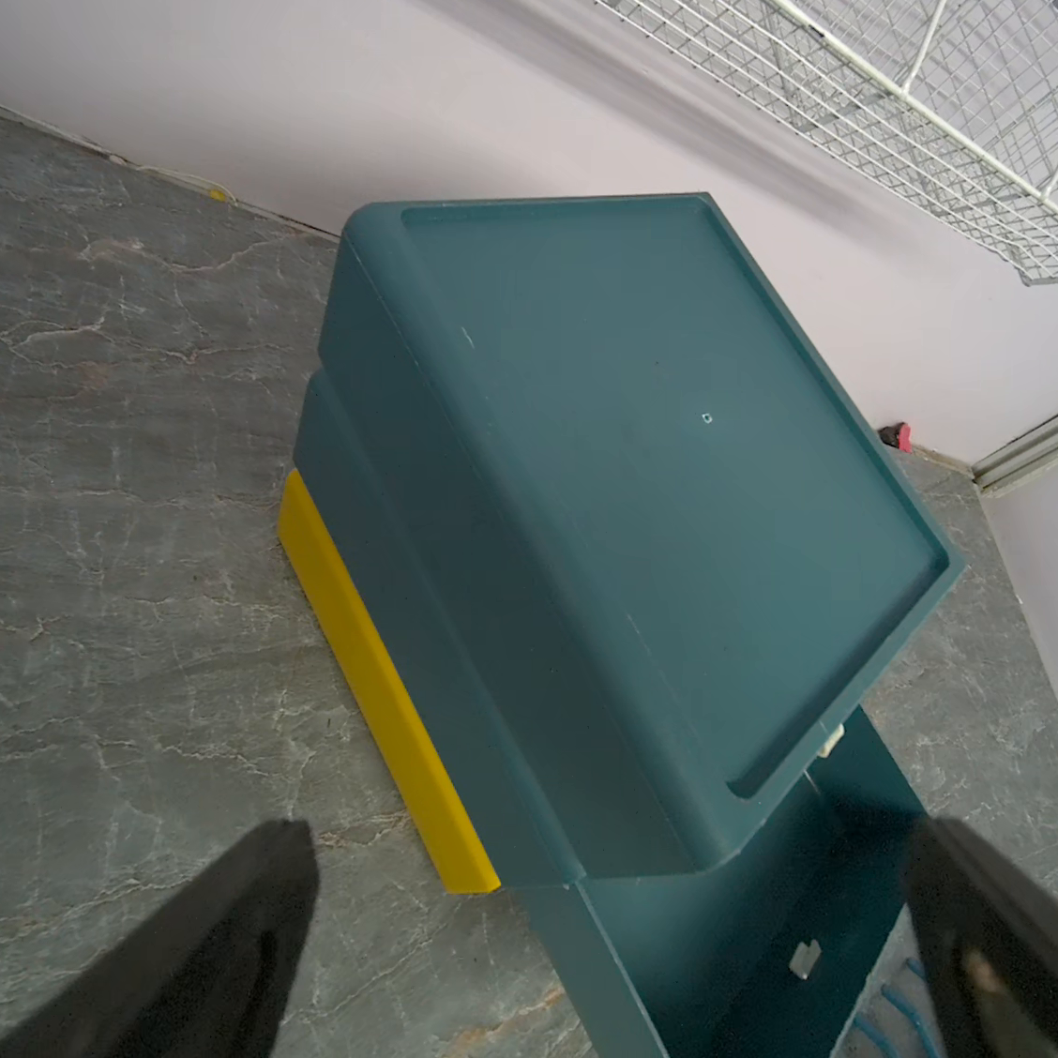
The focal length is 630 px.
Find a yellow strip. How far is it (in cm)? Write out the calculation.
Pixel: (375, 680)
Opposite edges: (283, 495), (476, 892)
Size in pixels = sqrt((476 - 283)^2 + (892 - 495)^2) = 441 px
Actual size: about 19.6 cm
Depth = focal length * actual size / size in pixels = 630 * 19.6 / 441 = 28.0 cm
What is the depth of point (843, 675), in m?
0.208
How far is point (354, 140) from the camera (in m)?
0.438
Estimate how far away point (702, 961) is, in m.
0.295
